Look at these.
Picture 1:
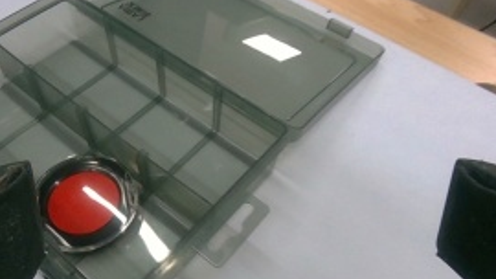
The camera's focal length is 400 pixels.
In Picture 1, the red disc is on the left.
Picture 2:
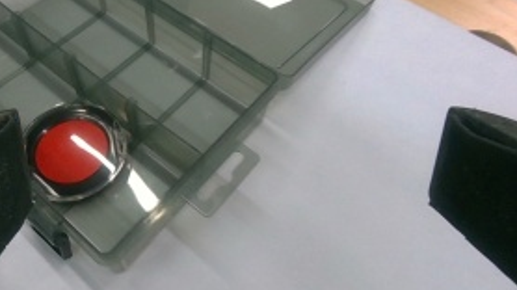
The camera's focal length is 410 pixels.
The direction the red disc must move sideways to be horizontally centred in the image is right.
